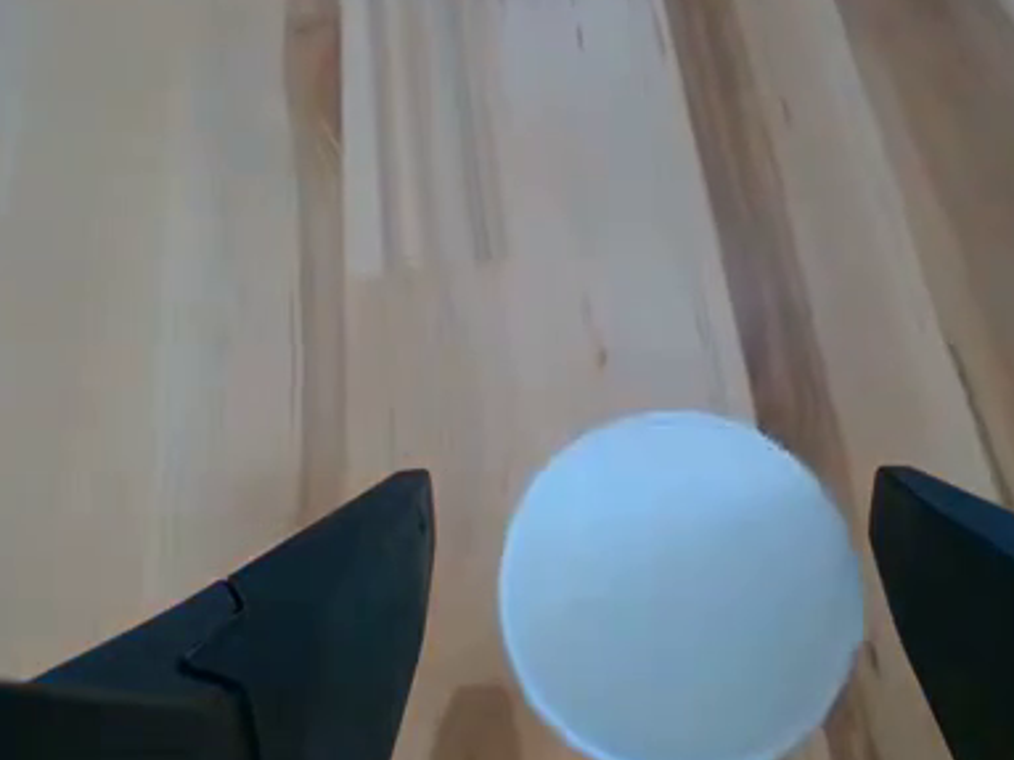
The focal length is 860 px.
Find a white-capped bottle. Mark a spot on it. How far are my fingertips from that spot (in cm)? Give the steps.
Where the fingertips would meet: pixel (668, 503), depth ~ 10.9 cm
White-capped bottle: pixel (679, 594), depth ~ 10.5 cm
Forward = object depth - fingertip depth = 10.5 - 10.9 = -0.4 cm
Right of the fingertips ~ 0.1 cm
Down from the fingertips ~ 1.1 cm
Distance = sqrt(forward**2 + right**2 + down**2) = sqrt((-0.4)**2 + 0.1**2 + 1.1**2) = 1.2 cm
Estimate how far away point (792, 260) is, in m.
0.19
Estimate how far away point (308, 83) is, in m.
0.23
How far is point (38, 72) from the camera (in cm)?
23.5
